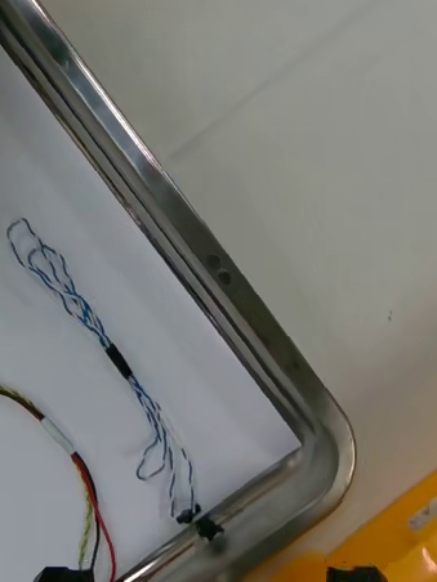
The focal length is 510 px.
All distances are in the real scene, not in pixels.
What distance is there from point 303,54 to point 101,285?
160 mm

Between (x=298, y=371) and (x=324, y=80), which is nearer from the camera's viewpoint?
(x=298, y=371)

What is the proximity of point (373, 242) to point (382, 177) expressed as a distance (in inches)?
1.38

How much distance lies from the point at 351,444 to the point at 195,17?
229 mm

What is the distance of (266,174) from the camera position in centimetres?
27.3

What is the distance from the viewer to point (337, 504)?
24.1 cm

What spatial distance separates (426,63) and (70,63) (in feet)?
0.597

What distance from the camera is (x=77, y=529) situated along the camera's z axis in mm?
263

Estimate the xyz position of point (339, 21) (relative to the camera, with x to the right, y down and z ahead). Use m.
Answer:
(0.063, -0.140, 0.276)

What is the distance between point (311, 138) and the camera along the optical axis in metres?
0.275

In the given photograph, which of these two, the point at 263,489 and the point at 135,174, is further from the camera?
the point at 263,489

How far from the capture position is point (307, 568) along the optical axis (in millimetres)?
265

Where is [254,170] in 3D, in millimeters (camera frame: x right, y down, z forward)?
(19, -62, 273)

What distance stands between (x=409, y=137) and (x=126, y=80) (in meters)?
0.151

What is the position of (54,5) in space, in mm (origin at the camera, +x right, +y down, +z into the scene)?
(-83, -144, 268)

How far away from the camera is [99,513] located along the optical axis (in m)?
0.264

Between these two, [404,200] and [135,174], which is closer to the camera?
[135,174]

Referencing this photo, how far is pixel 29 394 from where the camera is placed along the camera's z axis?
26.3cm

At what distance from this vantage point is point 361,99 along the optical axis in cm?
27.6

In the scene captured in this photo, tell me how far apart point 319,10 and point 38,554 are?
0.325 metres

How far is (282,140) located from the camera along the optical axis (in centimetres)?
27.4
